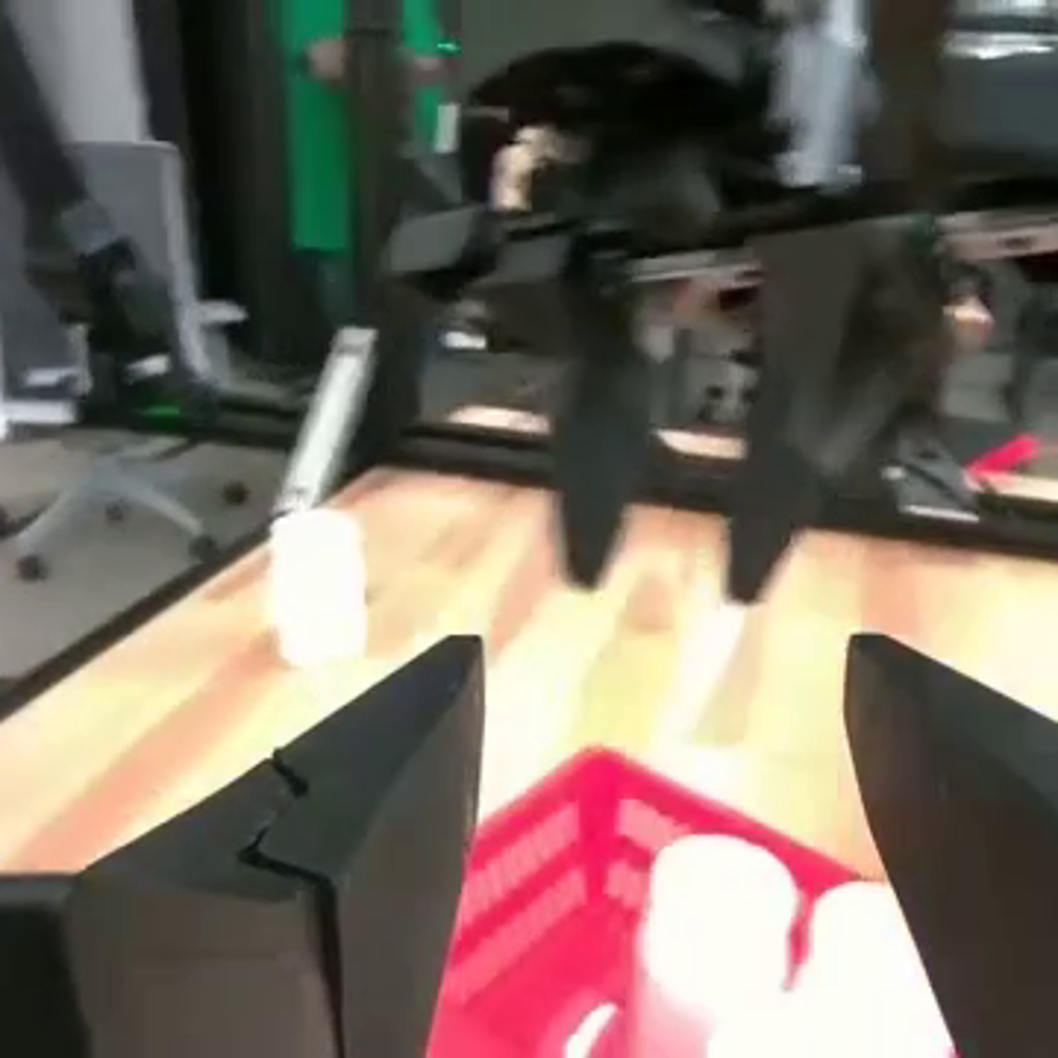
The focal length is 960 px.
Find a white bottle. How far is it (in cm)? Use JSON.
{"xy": [318, 553], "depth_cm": 45.4}
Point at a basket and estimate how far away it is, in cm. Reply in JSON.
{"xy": [539, 959], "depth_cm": 30.5}
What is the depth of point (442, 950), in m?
0.086
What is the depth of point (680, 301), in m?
0.228
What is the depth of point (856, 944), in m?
0.233
